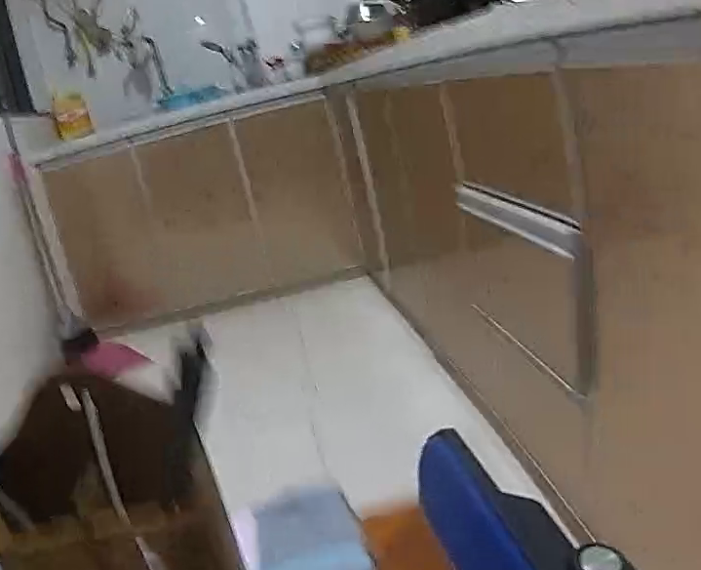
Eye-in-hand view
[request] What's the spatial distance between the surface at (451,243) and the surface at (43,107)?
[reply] Just about 209.8 cm.
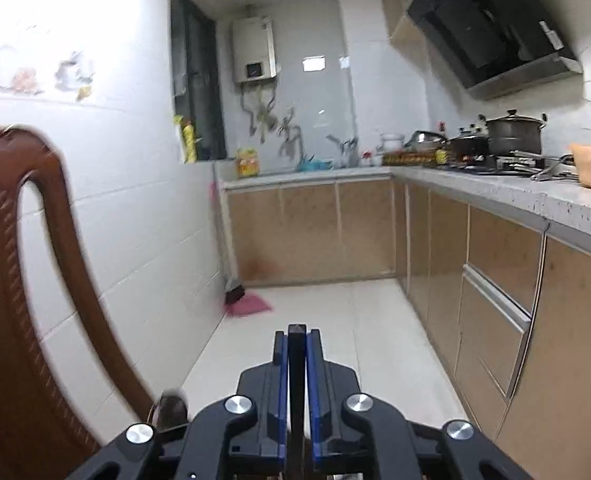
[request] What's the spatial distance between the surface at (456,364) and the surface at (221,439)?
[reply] Just about 122.8 cm.
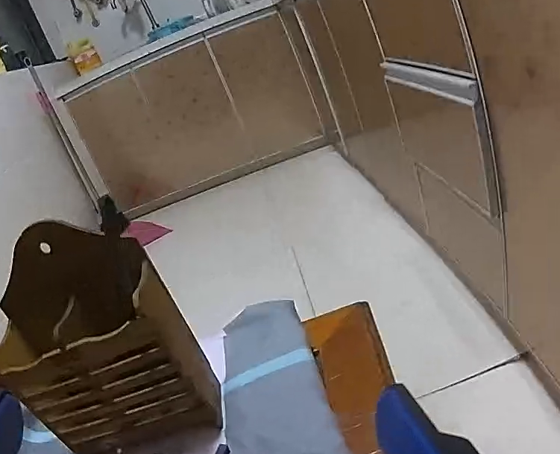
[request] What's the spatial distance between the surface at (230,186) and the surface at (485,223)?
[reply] Just about 161.6 cm.
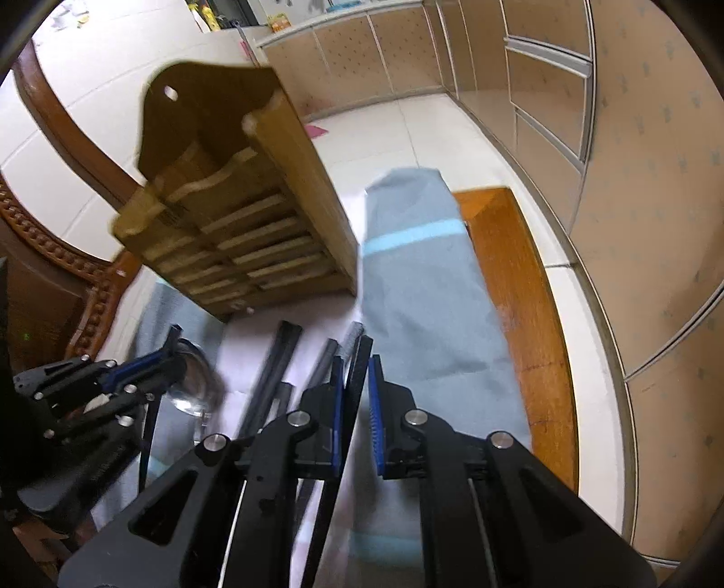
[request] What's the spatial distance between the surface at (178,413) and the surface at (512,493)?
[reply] Just about 25.9 cm.
